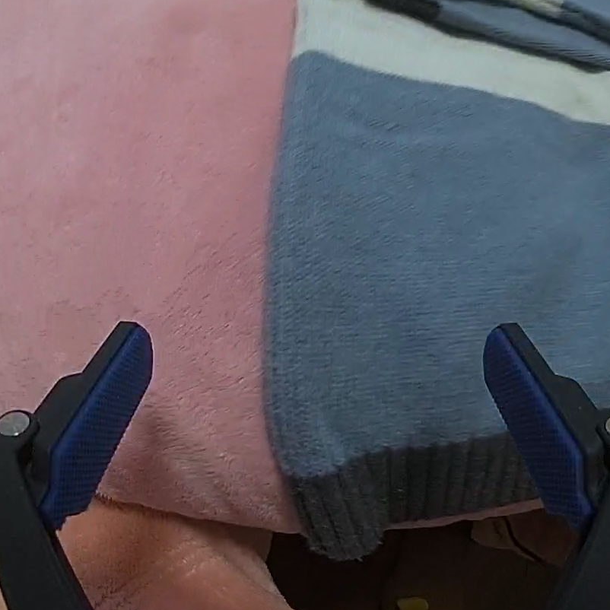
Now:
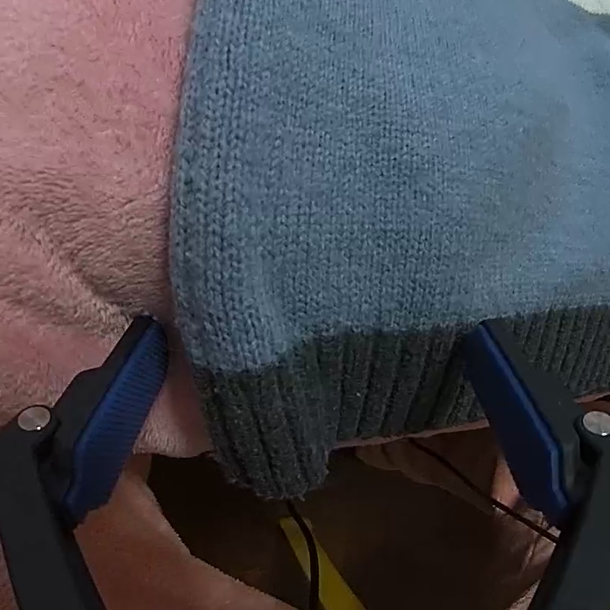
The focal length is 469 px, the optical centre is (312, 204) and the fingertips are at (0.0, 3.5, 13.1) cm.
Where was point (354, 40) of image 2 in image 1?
[380, 251]
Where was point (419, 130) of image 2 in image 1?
[429, 311]
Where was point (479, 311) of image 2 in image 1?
[488, 429]
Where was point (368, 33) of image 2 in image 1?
[391, 242]
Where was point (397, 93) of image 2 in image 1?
[412, 286]
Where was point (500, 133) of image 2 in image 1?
[501, 295]
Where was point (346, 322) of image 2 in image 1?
[385, 443]
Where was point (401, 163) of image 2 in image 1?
[417, 337]
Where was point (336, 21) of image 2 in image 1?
[366, 240]
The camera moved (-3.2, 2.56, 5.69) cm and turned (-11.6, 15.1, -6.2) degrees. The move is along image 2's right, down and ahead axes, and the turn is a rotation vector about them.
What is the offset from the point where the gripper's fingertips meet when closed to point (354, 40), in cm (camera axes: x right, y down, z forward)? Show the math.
In image 1: (380, 251)
Lens distortion: too large to triangulate
Depth by eye ≈ 11.4 cm
Right of the camera ≈ 1.0 cm
Down from the camera ≈ -4.2 cm
Offset = (right, down, depth) − fingertips = (1.0, -4.2, 11.4) − (0.0, 3.5, 13.1) = (1.0, -7.7, -1.7) cm
Between the fingers? no
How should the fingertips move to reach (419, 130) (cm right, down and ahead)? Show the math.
In image 1: (429, 311)
Lens distortion: small
With the camera's turn undone = (429, 311) rotated by (11.6, -15.1, 6.2) degrees = (295, 217)
Parallax in x = 295 − 419 = -124 px
Pixels from centre = 295 − 312 = -17 px
Depth = (focal length × move right − pixels from centre × move ahead) / parallax = (469 × (-3.2) − (-17) × 5.69) / (-124) = (-1500.8 − (-96.73)) / (-124) = -1404.07 / (-124) = 11.3 cm
Right of the camera = (x − centre x) × depth / focal length = (419 − 312) × 11.3 / 469 = 2.6 cm
Down from the camera = (y − centre y) × depth / focal length = (130 − 204) × 11.3 / 469 = -1.8 cm
Offset = (right, down, depth) − fingertips = (2.6, -1.8, 11.3) − (0.0, 3.5, 13.1) = (2.6, -5.3, -1.8) cm
Between the fingers? no
